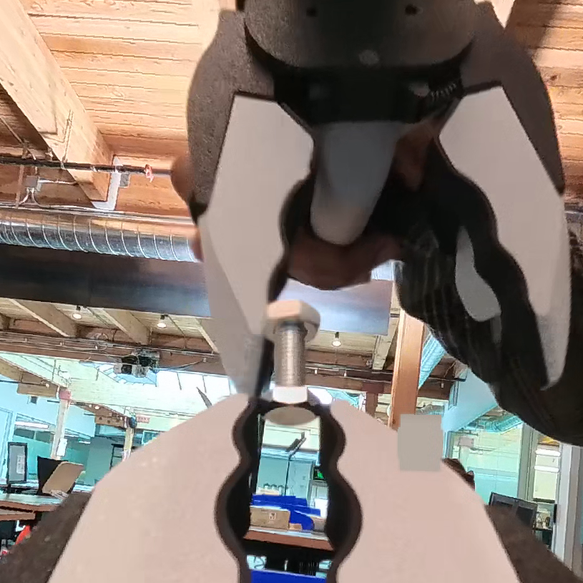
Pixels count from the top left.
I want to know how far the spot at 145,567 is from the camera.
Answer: 73 millimeters, roughly.
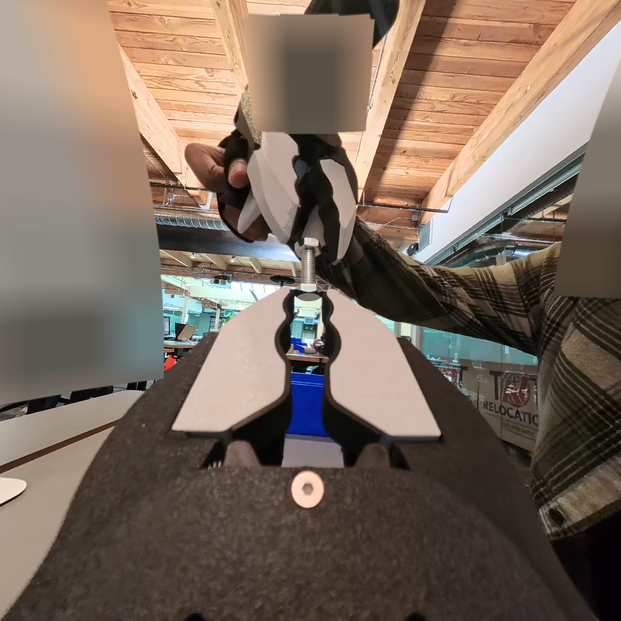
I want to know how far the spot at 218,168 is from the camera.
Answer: 202 millimeters, roughly.
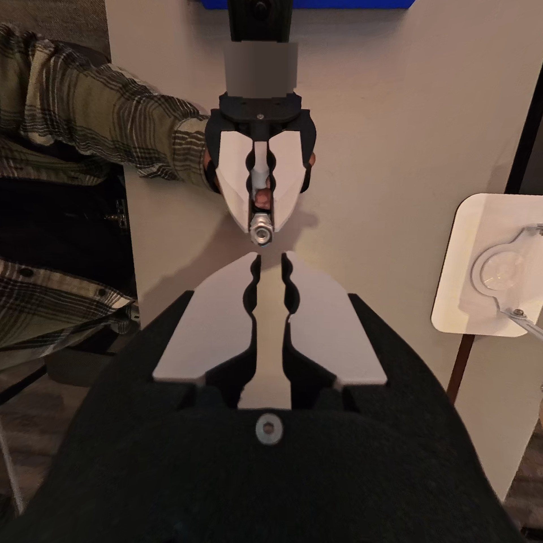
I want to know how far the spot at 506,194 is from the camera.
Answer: 334 millimeters, roughly.
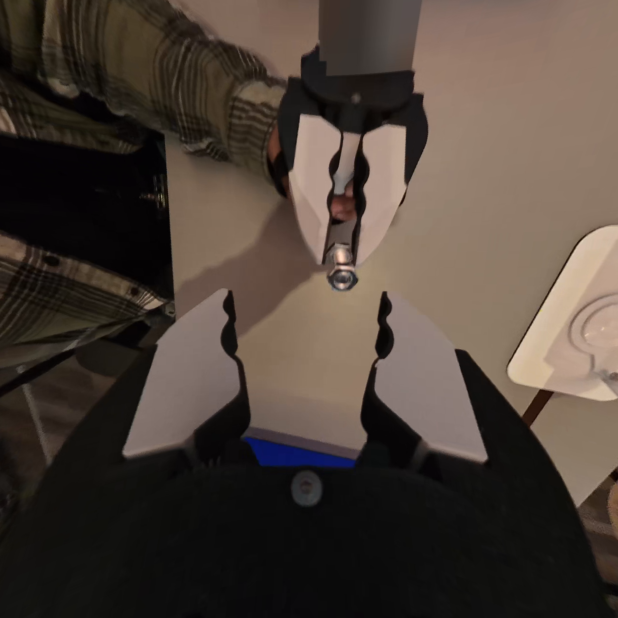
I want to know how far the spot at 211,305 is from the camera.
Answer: 108 millimeters, roughly.
